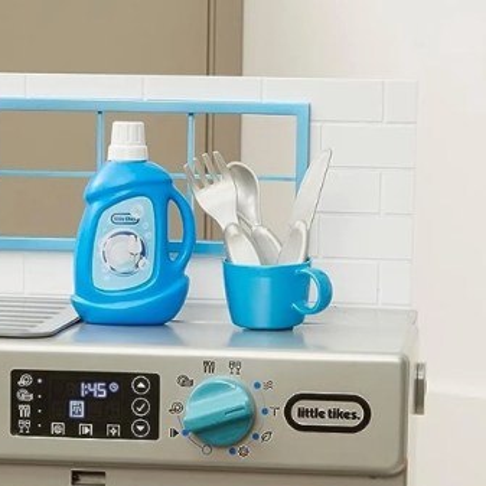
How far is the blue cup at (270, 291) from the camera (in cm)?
244.9
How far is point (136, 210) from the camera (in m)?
2.48
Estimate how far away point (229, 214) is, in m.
2.51
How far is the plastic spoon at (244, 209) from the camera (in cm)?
250.5
